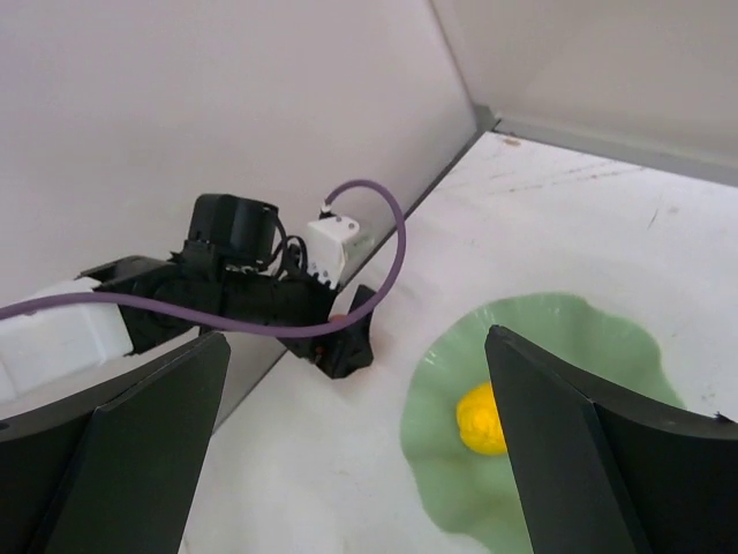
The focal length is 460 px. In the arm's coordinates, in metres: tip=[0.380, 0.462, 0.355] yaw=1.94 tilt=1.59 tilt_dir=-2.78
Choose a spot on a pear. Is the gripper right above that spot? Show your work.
Pear: at (481, 419)
Going straight down, the gripper lands at: (556, 534)
Error right in the image ≈ -0.031 m
Error up in the image ≈ 0.085 m
Image right, in the arm's axes = (cos(yaw), sin(yaw)) = (cos(1.94), sin(1.94)) = (-0.361, 0.933)
Image up, in the arm's axes = (-sin(yaw), cos(yaw)) = (-0.933, -0.361)
Move = error right * image right + error up * image up = -0.031 * (-0.361, 0.933) + 0.085 * (-0.933, -0.361) = (-0.068, -0.060) m
Target = tip + move = (0.380, 0.462) + (-0.068, -0.060) = (0.312, 0.402) m
Length of the move = sqrt((-0.068)^2 + (-0.060)^2) = 0.091 m
Lined up (within 0.02 m)? 0.091 >= 0.02, so no
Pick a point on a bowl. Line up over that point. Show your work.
Bowl: at (554, 341)
Going straight down, the gripper lands at: (556, 534)
Error right in the image ≈ 0.045 m
Error up in the image ≈ 0.154 m
Image right, in the arm's axes = (cos(yaw), sin(yaw)) = (cos(1.94), sin(1.94)) = (-0.361, 0.933)
Image up, in the arm's axes = (-sin(yaw), cos(yaw)) = (-0.933, -0.361)
Move = error right * image right + error up * image up = 0.045 * (-0.361, 0.933) + 0.154 * (-0.933, -0.361) = (-0.160, -0.014) m
Target = tip + move = (0.380, 0.462) + (-0.160, -0.014) = (0.220, 0.448) m
Length of the move = sqrt((-0.160)^2 + (-0.014)^2) = 0.161 m
Lined up before moving (within 0.02 m)? 0.161 >= 0.02, so no
